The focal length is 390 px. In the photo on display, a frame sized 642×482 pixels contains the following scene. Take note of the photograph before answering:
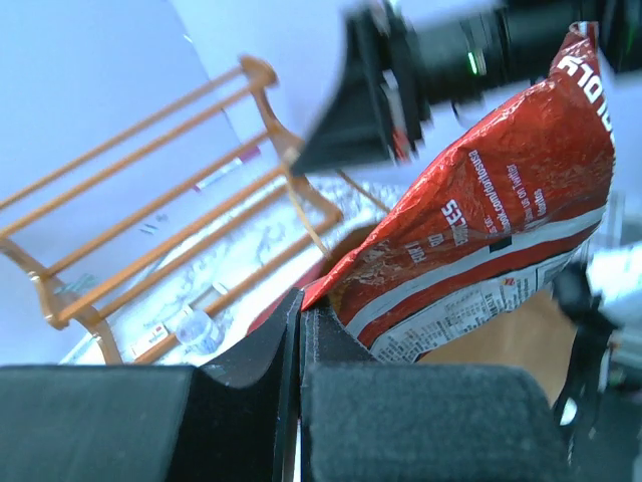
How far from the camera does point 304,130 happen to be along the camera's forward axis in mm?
870

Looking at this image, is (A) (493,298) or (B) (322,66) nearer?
(A) (493,298)

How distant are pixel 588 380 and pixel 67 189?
2.560 feet

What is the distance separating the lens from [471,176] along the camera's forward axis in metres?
0.121

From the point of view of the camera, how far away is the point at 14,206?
1.890 feet

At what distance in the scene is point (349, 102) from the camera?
27.0 cm

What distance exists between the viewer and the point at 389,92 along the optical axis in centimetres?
24.9

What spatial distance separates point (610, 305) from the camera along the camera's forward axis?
39.7 centimetres

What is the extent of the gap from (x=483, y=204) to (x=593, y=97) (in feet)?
0.139

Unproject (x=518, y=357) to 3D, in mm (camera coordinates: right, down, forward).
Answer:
(227, 131, 459)

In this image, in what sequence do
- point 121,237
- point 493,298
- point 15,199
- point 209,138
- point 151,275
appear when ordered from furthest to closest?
point 209,138
point 151,275
point 121,237
point 15,199
point 493,298

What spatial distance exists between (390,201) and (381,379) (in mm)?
768

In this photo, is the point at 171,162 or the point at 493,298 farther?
the point at 171,162

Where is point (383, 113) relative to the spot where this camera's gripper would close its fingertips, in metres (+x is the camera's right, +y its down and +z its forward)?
(0.046, -0.105, 0.107)

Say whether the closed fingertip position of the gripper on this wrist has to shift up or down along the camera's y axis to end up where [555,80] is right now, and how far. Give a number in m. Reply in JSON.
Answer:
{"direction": "up", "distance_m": 0.066}

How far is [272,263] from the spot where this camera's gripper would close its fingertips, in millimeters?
582

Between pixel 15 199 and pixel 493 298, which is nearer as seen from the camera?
pixel 493 298

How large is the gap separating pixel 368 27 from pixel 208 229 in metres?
0.700

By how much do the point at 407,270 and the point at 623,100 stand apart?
582mm

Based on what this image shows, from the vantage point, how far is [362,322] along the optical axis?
5.82 inches

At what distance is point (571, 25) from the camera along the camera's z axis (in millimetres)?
217

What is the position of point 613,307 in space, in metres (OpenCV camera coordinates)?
(0.294, 0.063, 0.396)

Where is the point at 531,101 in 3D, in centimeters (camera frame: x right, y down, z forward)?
(6.0, -4.2, 11.4)

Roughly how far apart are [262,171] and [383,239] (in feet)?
2.073

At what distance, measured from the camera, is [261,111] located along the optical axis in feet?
2.429

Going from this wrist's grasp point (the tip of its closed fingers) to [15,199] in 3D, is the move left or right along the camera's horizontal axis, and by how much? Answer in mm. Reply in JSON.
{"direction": "left", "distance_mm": 445}

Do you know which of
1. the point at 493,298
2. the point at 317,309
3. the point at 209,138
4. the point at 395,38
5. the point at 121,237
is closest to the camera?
the point at 317,309
